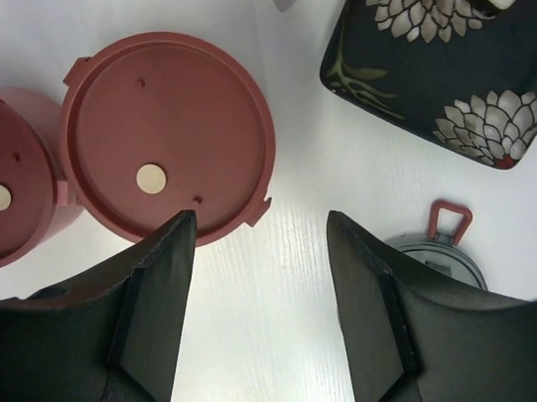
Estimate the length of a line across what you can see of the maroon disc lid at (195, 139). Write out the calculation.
Real size ≈ 14.1 cm
Endpoints: (62, 131), (274, 144)
Size in pixels = √((274 − 62)² + (144 − 131)²) = 212 px
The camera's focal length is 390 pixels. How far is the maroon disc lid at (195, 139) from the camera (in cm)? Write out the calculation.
Depth = focal length × real size ÷ size in pixels = 390 × 14.1 ÷ 212 = 25.9 cm
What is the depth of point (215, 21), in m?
0.332
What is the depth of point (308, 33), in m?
0.333
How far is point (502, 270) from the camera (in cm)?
37.4
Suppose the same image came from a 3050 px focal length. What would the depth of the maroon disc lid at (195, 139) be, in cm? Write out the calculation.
Depth = focal length × real size ÷ size in pixels = 3050 × 14.1 ÷ 212 = 202.9 cm
